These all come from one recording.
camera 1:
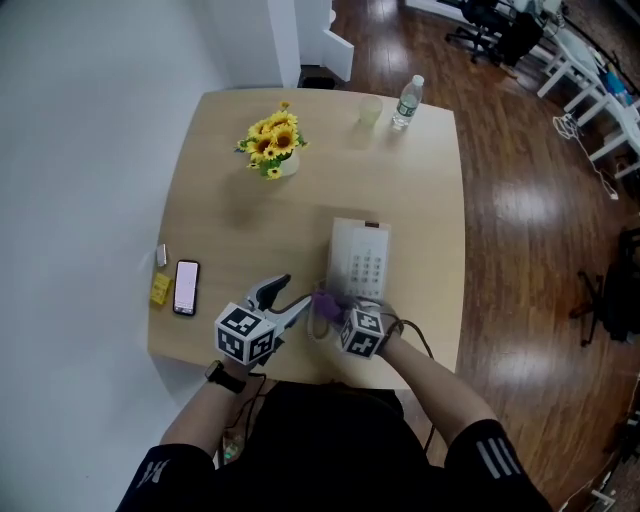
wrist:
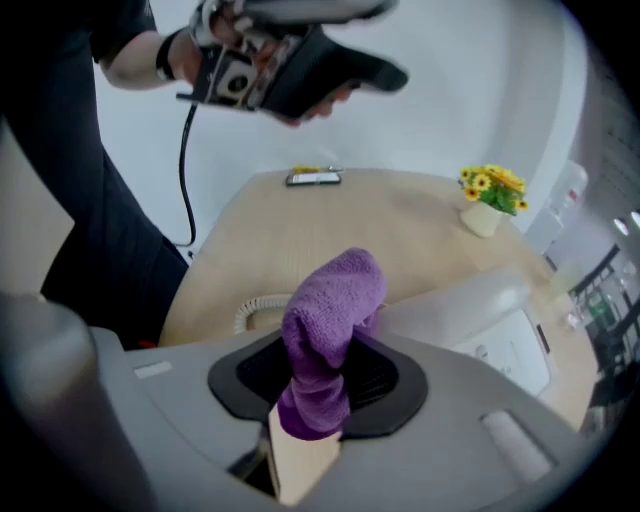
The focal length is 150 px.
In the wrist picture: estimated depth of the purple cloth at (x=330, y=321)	0.076 metres
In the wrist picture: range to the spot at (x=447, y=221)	0.315 metres
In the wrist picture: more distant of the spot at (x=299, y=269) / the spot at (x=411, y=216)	The spot at (x=411, y=216)
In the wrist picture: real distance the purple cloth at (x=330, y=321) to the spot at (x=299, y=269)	0.150 metres
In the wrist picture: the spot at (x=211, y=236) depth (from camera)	0.282 metres
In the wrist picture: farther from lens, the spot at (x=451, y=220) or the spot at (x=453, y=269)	The spot at (x=451, y=220)
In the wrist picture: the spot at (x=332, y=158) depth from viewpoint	0.538 metres
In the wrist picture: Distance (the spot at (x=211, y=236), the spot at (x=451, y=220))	0.580 metres
